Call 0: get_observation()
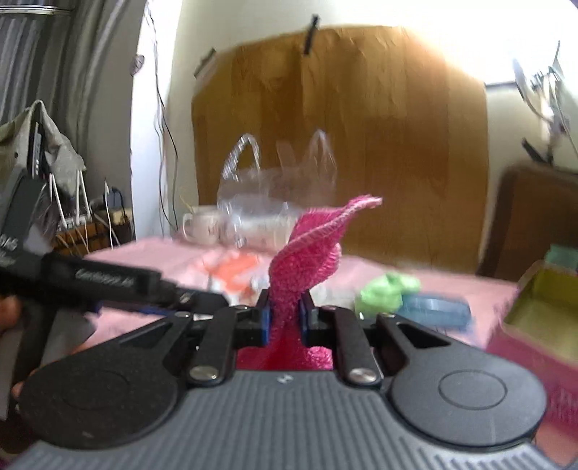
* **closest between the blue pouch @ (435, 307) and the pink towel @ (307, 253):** pink towel
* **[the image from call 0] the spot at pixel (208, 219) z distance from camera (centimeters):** 62.0
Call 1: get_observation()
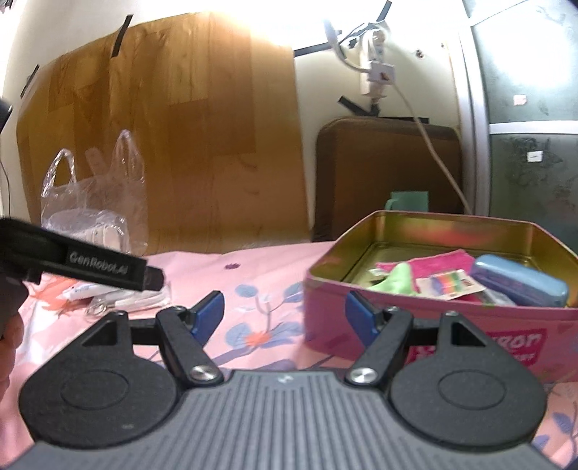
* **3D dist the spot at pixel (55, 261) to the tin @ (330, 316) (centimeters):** 18.5
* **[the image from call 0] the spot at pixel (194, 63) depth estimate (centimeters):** 71.2
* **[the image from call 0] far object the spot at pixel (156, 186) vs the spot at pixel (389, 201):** spot at pixel (156, 186)
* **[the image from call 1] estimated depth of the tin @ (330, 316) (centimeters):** 19.9
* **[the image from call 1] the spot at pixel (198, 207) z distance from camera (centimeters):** 53.5
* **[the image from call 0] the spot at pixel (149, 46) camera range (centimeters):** 64.0
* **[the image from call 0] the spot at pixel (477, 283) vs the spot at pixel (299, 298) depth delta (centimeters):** 31.1
